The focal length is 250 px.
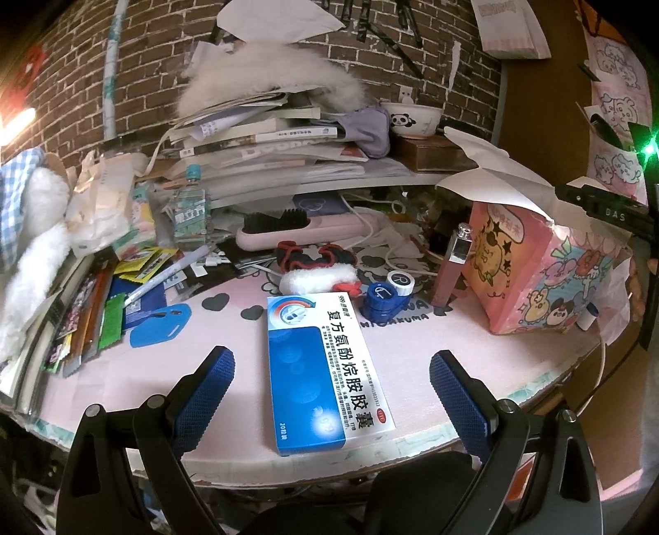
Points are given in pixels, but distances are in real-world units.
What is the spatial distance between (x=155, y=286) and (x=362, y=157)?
0.32 m

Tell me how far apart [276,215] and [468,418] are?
0.924 feet

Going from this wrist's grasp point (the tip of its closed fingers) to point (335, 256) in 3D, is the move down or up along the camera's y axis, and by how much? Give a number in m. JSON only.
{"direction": "up", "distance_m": 0.058}

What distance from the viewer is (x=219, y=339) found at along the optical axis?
0.664ft

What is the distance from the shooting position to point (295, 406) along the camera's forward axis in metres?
0.14

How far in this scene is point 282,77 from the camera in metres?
0.34

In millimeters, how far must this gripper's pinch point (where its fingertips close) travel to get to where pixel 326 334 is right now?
56

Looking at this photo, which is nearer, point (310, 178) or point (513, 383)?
point (513, 383)

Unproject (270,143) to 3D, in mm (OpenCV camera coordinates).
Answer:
(-88, -207, 335)

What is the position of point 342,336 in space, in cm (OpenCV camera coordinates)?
(1.0, 4.2, 18.6)

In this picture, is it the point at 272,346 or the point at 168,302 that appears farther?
the point at 168,302

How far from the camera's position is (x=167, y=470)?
4.0 cm

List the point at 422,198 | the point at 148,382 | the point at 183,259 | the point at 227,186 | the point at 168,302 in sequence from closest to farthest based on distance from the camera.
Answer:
the point at 148,382 → the point at 168,302 → the point at 183,259 → the point at 227,186 → the point at 422,198

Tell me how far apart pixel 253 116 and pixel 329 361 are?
0.37 meters

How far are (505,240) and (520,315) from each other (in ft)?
0.25

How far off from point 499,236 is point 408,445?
0.708 feet

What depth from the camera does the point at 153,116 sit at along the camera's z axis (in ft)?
1.45

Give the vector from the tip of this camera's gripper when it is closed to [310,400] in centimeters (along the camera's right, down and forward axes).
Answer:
(-1.1, 3.9, 1.3)

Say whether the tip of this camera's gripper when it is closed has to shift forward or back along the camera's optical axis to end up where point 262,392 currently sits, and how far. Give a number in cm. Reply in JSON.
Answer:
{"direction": "forward", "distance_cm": 3.8}

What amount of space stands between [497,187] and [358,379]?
0.663ft

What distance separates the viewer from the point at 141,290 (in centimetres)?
22.3

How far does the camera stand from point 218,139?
12.77 inches

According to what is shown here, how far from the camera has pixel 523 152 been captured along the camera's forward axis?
50.7 cm

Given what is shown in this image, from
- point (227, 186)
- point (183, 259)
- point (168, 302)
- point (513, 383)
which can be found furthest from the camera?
point (227, 186)

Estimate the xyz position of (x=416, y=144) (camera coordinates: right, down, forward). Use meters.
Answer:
(0.136, -0.211, 0.336)

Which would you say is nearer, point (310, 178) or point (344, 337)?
point (344, 337)

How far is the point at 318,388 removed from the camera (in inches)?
5.91
